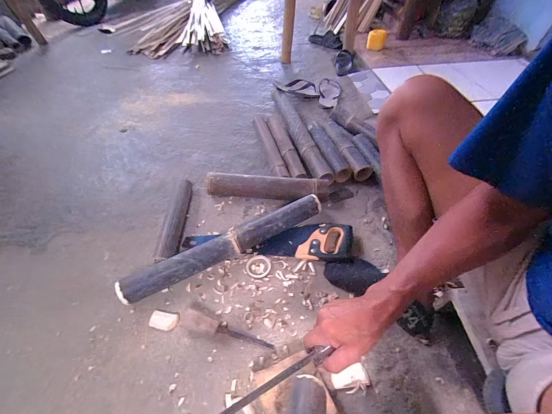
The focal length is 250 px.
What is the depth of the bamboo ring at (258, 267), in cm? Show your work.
Endpoints: (245, 267), (271, 267)
Physical span ≈ 6.7 cm
Apparent span = 271 - 245 = 26 px
Distance from the camera = focal length × physical span / apparent span = 250 × 6.7 / 26 = 64.4 cm
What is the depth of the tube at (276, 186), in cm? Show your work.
Endpoints: (205, 184), (329, 191)
Physical span ≈ 38.7 cm
Apparent span = √((329 - 205)² + (191 - 184)²) = 124 px
Distance from the camera = focal length × physical span / apparent span = 250 × 38.7 / 124 = 78.0 cm
